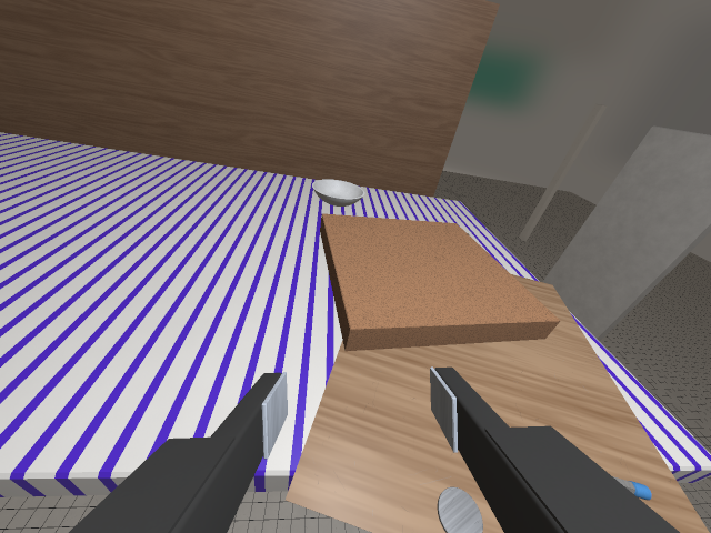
Question: Which one is farther, camera-wise: the bowl at 338,191 or the coin at 459,512?
Answer: the bowl

Question: The box at 422,287 or point 699,511, which one's closer?
Answer: the box at 422,287

Question: distance from camera to point 261,265 (millimetres)?
Answer: approximately 315mm

Question: Could you estimate how far point 121,460 is from the camera (millimetres)?
Answer: approximately 152mm

Question: Give me the range from the camera to point 462,84. Report lengths in millimetres.
Answer: approximately 670mm

